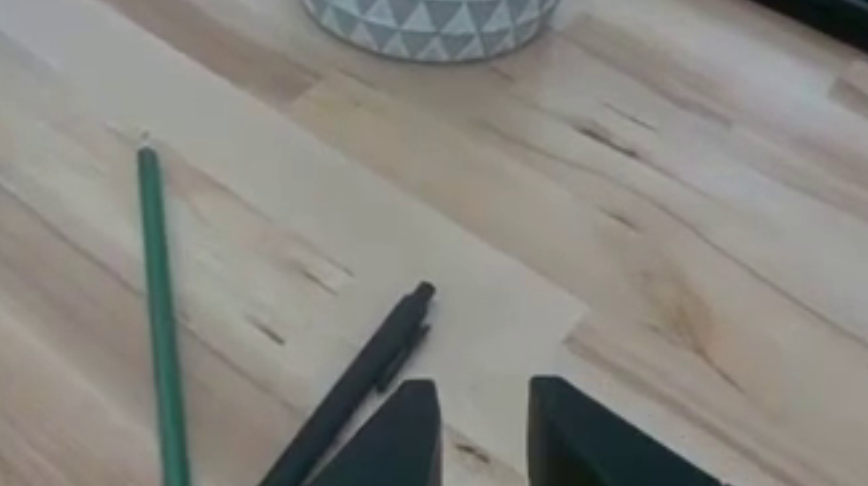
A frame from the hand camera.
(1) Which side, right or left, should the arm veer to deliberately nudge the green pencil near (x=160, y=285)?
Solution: left
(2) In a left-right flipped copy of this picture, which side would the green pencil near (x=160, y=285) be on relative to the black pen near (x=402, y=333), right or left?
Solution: right
